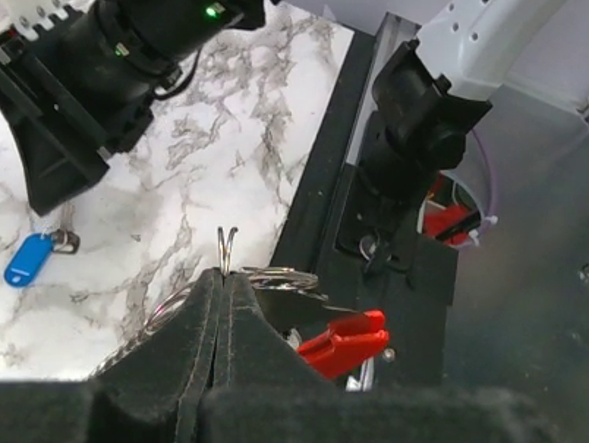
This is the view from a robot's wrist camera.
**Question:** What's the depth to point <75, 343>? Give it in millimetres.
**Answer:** Approximately 391mm.

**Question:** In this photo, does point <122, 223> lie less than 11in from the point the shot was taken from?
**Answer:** No

